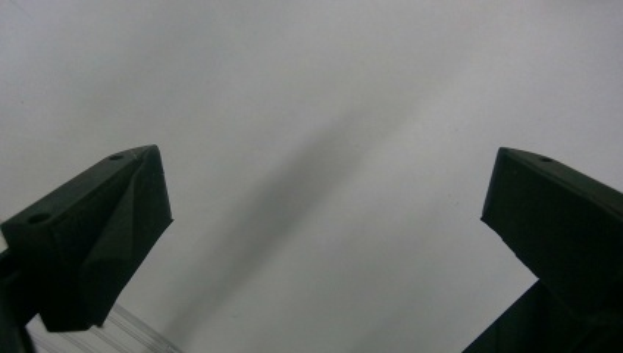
Operator: Not the pixel distance, the real one: how far is the spot at pixel (346, 225) from the spot at pixel (216, 312)?
Robot: Approximately 3.2 inches.
Operator: What distance is the spot at pixel (341, 55) from the camera at?
Robot: Approximately 6.0 inches.
Operator: How much distance separates the camera from the spot at pixel (216, 312)?
Robot: Approximately 6.5 inches.
Operator: depth from camera for the spot at pixel (346, 225)
Robot: Approximately 6.5 inches.
Operator: Any idea how far the spot at pixel (340, 144) is from the spot at pixel (409, 221)?
Robot: Approximately 2.2 inches.
